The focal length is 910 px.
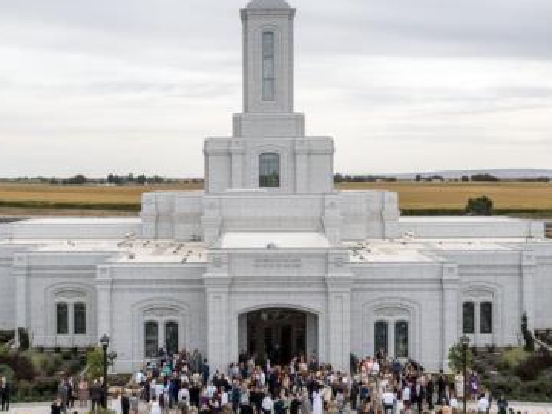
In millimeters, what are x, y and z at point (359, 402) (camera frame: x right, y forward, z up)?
(3018, 33069, -7063)

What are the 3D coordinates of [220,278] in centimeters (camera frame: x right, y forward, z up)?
(-244, 3982, -311)

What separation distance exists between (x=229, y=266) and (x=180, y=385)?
758cm

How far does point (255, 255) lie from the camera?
132ft

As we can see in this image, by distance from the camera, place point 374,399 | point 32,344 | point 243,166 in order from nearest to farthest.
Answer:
1. point 374,399
2. point 32,344
3. point 243,166

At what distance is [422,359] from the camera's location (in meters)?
42.3

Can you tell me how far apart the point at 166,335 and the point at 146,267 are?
129 inches

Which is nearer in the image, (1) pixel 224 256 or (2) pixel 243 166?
(1) pixel 224 256

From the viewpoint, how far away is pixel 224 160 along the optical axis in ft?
184

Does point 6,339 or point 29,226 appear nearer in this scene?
point 6,339

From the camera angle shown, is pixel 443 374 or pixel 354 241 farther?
pixel 354 241

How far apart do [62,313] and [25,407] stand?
12.8 m

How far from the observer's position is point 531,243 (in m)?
53.3

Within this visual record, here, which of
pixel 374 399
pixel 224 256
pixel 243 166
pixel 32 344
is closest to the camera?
pixel 374 399

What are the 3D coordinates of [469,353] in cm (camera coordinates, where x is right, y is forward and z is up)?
(918, 4333, -693)

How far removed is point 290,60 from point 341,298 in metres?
20.3

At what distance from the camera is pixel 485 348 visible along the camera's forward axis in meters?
46.9

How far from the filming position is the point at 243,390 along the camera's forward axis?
32.3 metres

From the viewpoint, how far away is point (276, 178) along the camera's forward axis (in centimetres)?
5587

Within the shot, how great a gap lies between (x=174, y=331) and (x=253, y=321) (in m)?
3.78

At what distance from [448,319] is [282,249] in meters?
8.51

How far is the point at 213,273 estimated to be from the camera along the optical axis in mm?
39972

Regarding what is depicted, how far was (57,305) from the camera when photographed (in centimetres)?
4780
